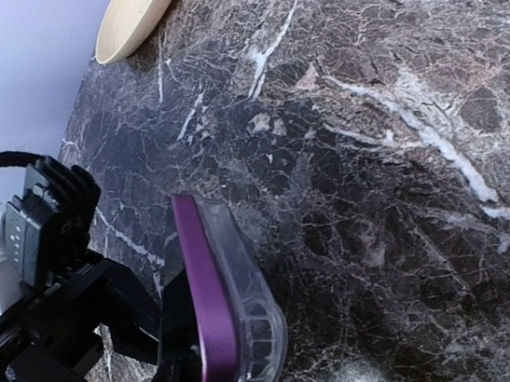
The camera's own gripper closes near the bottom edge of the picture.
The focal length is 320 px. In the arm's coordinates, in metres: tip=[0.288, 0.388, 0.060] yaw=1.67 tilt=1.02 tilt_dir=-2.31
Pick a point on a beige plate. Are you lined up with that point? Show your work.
Beige plate: pixel (134, 6)
Where the gripper would land if lowered vertically: (299, 345)
Error right in the picture ≈ -0.200 m
Error up in the picture ≈ 0.376 m
Picture right, in the arm's axes = (cos(yaw), sin(yaw)) = (cos(1.67), sin(1.67)) = (-0.099, 0.995)
Picture up, in the arm's axes = (-sin(yaw), cos(yaw)) = (-0.995, -0.099)
Move = error right × picture right + error up × picture up = -0.200 × (-0.099, 0.995) + 0.376 × (-0.995, -0.099) = (-0.354, -0.236) m
New position = tip + move = (0.288, 0.388) + (-0.354, -0.236) = (-0.066, 0.152) m
Length of the move = √((-0.354)² + (-0.236)²) = 0.425 m
Lined up (within 0.02 m)? 0.425 ≥ 0.02, so no
